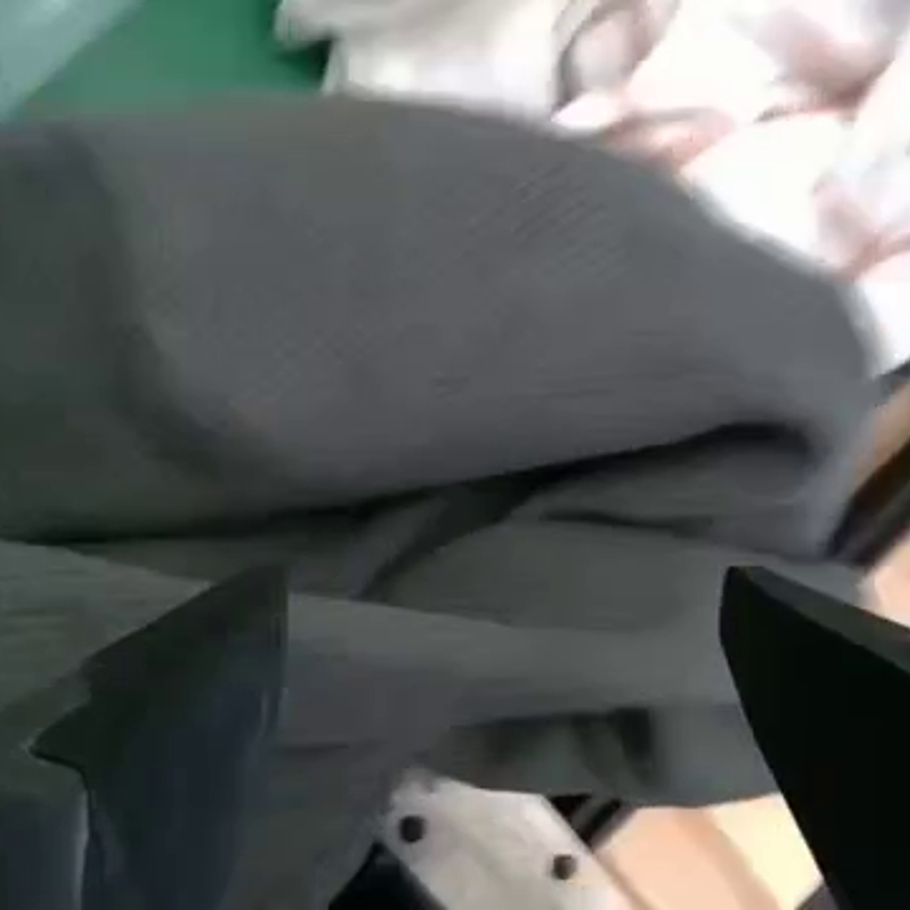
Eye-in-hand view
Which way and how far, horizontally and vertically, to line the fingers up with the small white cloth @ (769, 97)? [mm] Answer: right: 81, then up: 70
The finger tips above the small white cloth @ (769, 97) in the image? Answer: no
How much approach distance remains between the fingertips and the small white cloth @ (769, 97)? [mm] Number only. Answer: 146
